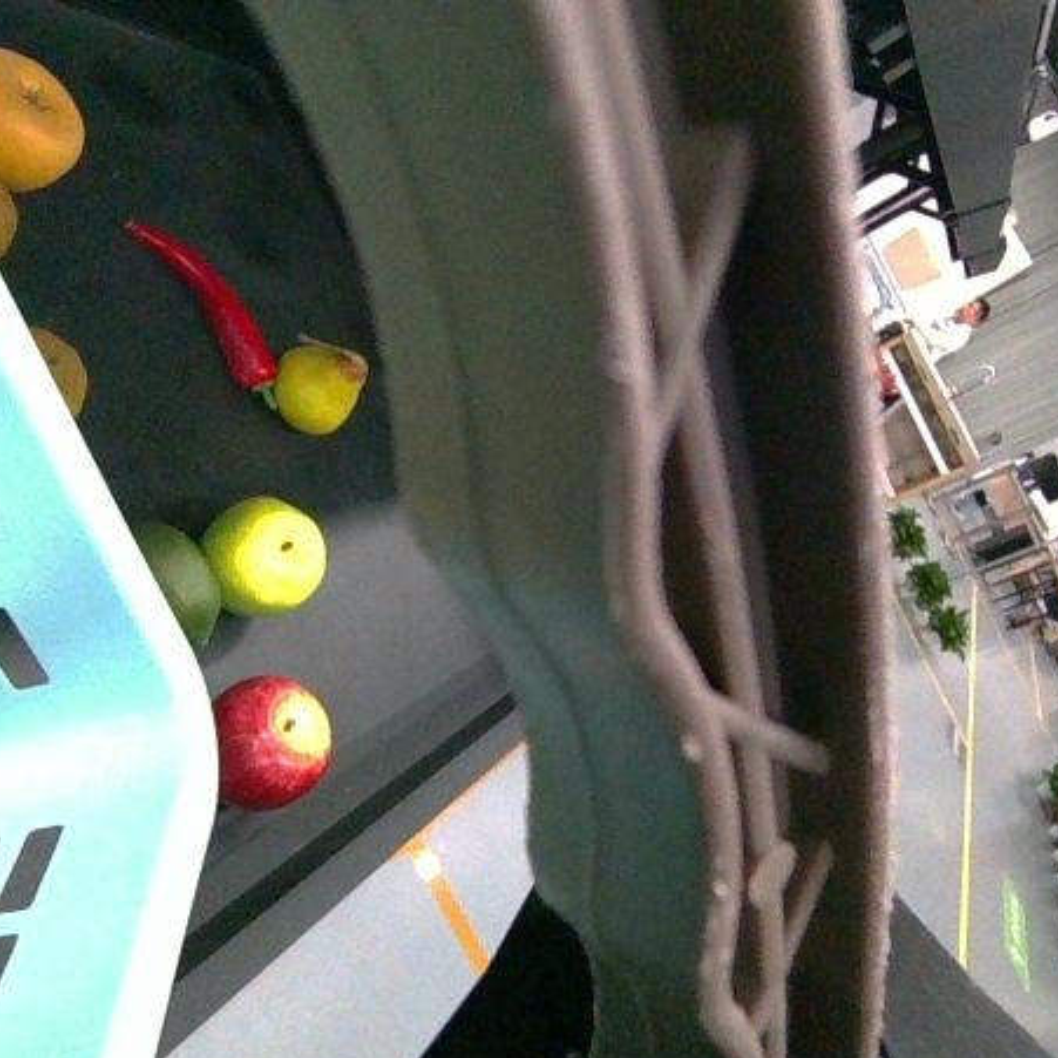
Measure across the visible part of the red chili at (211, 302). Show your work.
Actual size ≈ 13.2 cm
Edges: (160, 230), (269, 383)
Size in pixels = sqrt((269 - 160)^2 + (383 - 230)^2) = 188 px
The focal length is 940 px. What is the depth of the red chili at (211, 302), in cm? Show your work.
Depth = focal length * actual size / size in pixels = 940 * 13.2 / 188 = 66.0 cm
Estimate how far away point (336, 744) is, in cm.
65.8
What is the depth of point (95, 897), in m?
0.211
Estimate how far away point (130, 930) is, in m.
0.206
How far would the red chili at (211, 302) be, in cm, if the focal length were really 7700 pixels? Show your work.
Depth = focal length * actual size / size in pixels = 7700 * 13.2 / 188 = 540.6 cm
